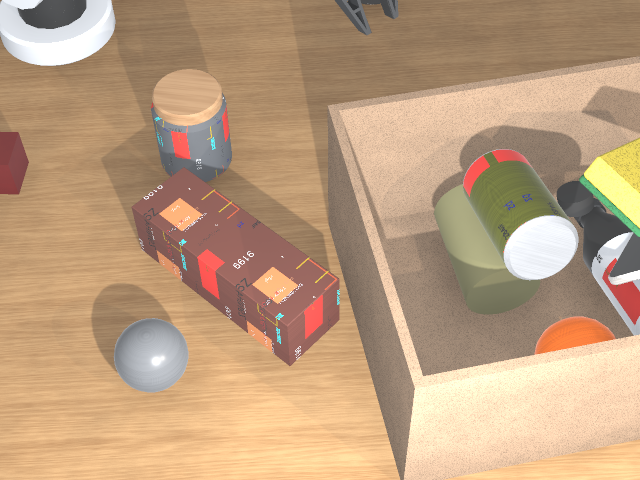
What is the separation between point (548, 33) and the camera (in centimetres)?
124.3

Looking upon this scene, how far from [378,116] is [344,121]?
0.105ft

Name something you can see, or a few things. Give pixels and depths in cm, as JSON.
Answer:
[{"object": "box", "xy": [238, 265], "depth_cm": 94.5}, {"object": "can", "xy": [520, 215], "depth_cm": 85.7}]

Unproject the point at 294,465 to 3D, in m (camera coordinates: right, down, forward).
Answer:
(-0.022, 0.197, 0.896)

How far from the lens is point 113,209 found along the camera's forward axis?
1079mm

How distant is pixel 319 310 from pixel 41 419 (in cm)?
27.0

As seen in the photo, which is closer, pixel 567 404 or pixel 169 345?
pixel 567 404

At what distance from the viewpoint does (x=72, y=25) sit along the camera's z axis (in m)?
1.208

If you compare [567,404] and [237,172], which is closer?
[567,404]

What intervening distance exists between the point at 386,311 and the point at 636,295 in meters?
0.243

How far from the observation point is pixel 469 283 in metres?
0.948

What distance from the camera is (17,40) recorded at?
1.195 m

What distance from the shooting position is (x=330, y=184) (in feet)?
3.277

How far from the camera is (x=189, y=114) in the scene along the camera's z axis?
3.343 ft

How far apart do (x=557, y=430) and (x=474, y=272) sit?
0.546 ft

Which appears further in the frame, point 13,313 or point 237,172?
point 237,172

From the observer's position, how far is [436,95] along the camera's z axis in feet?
3.075

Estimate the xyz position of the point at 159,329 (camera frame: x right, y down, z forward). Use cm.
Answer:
(-14.2, 7.9, 90.9)
